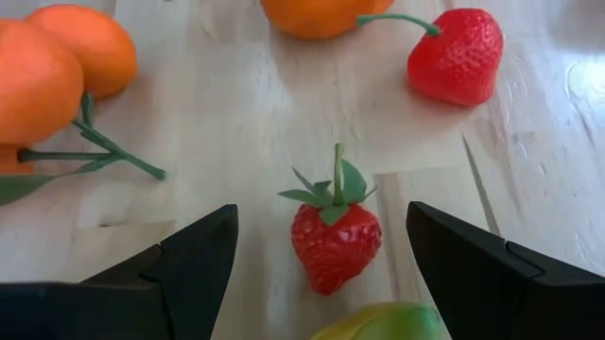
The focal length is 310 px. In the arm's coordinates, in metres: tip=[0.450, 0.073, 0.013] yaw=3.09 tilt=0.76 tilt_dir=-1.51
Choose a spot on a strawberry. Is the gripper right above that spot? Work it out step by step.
Strawberry: pixel (337, 232)
Where the gripper would land: (330, 220)
Offset right in the picture ≈ 0.002 m
Offset up in the picture ≈ -0.005 m
Picture right, in the arm's axes = (cos(yaw), sin(yaw)) = (cos(3.09), sin(3.09)) = (-0.999, 0.052)
Picture up, in the arm's axes = (-sin(yaw), cos(yaw)) = (-0.052, -0.999)
Move = offset right × picture right + offset up × picture up = 0.002 × (-0.999, 0.052) + (-0.005) × (-0.052, -0.999) = (-0.002, 0.005) m
New position = tip + move = (0.450, 0.073) + (-0.002, 0.005) = (0.448, 0.078) m
Distance to move = √((-0.002)² + 0.005²) = 0.005 m
Lined up (within 0.02 m)? 0.005 < 0.02, so yes
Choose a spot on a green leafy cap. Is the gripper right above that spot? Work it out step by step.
Green leafy cap: pixel (316, 196)
Where the gripper would land: (330, 220)
Offset right in the picture ≈ -0.004 m
Offset up in the picture ≈ 0.009 m
Picture right, in the arm's axes = (cos(yaw), sin(yaw)) = (cos(3.09), sin(3.09)) = (-0.999, 0.052)
Picture up, in the arm's axes = (-sin(yaw), cos(yaw)) = (-0.052, -0.999)
Move = offset right × picture right + offset up × picture up = -0.004 × (-0.999, 0.052) + 0.009 × (-0.052, -0.999) = (0.004, -0.009) m
New position = tip + move = (0.450, 0.073) + (0.004, -0.009) = (0.454, 0.064) m
Distance to move = √(0.004² + (-0.009)²) = 0.010 m
Lined up (within 0.02 m)? 0.010 < 0.02, so yes
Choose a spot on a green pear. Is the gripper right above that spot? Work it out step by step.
Green pear: pixel (389, 320)
Where the gripper would land: (330, 220)
Offset right in the picture ≈ 0.018 m
Offset up in the picture ≈ -0.031 m
Picture right, in the arm's axes = (cos(yaw), sin(yaw)) = (cos(3.09), sin(3.09)) = (-0.999, 0.052)
Picture up, in the arm's axes = (-sin(yaw), cos(yaw)) = (-0.052, -0.999)
Move = offset right × picture right + offset up × picture up = 0.018 × (-0.999, 0.052) + (-0.031) × (-0.052, -0.999) = (-0.016, 0.032) m
New position = tip + move = (0.450, 0.073) + (-0.016, 0.032) = (0.434, 0.105) m
Distance to move = √((-0.016)² + 0.032²) = 0.036 m
Lined up (within 0.02 m)? 0.036 ≥ 0.02, so no
